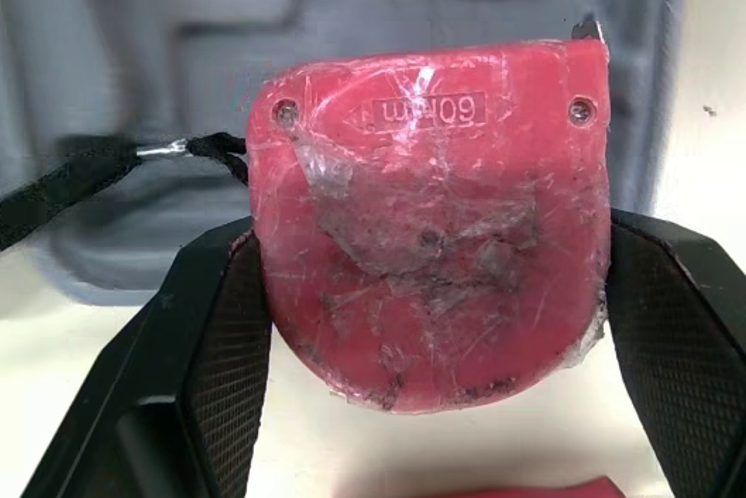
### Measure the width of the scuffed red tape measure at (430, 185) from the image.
About 5 cm

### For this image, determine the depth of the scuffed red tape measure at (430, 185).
About 8 cm

